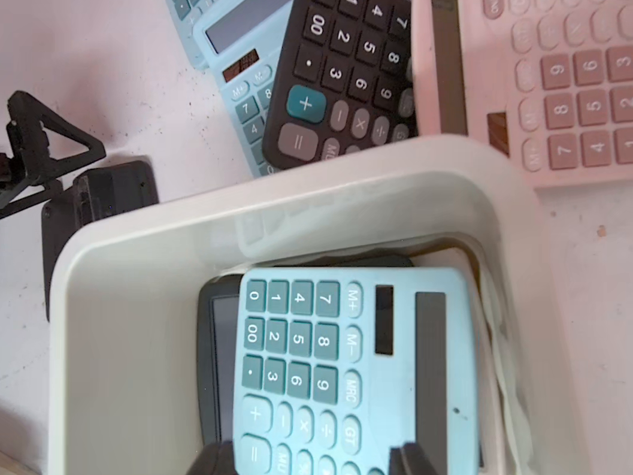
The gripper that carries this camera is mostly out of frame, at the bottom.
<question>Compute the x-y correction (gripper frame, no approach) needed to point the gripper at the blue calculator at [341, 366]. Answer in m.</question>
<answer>right by 0.009 metres and down by 0.051 metres</answer>
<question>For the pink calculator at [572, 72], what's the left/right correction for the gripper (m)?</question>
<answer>right by 0.142 metres</answer>
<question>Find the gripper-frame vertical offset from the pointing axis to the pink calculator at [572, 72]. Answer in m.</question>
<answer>up by 0.064 metres</answer>
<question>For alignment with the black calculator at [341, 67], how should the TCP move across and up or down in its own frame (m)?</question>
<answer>right by 0.011 metres and up by 0.066 metres</answer>
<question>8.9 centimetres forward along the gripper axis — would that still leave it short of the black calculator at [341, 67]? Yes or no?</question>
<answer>yes</answer>
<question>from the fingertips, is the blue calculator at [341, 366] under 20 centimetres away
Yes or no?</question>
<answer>yes</answer>
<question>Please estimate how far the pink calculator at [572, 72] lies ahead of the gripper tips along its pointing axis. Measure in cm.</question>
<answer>18.3 centimetres</answer>
